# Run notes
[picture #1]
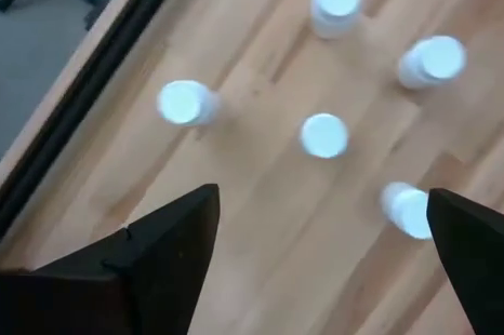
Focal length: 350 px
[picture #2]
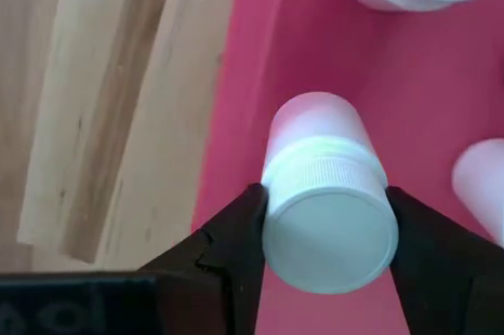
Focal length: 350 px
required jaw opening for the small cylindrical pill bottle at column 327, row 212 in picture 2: 0.029 m
